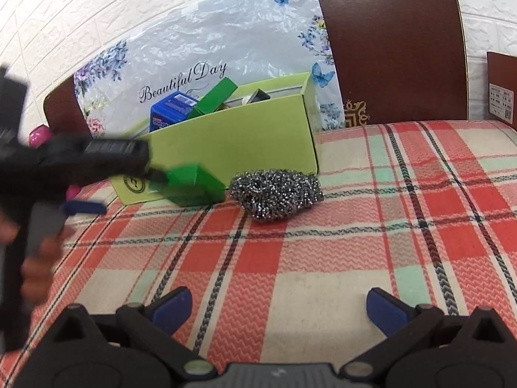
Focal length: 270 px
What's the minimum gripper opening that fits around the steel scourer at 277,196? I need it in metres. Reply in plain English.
The width across the steel scourer at 277,196 works out to 0.043 metres.
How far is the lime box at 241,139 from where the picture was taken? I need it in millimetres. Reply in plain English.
The depth of the lime box at 241,139 is 260 millimetres.
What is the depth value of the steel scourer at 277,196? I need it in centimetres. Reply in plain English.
The steel scourer at 277,196 lies at roughly 22.0 centimetres from the camera.
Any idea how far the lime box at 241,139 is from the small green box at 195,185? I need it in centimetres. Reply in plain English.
The segment joining the lime box at 241,139 and the small green box at 195,185 has a length of 6.6 centimetres.
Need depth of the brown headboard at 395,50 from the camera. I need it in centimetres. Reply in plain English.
The brown headboard at 395,50 has a depth from the camera of 30.6 centimetres.
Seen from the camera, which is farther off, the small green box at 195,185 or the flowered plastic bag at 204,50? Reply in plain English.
Seen from the camera, of the small green box at 195,185 and the flowered plastic bag at 204,50 the further one is the flowered plastic bag.
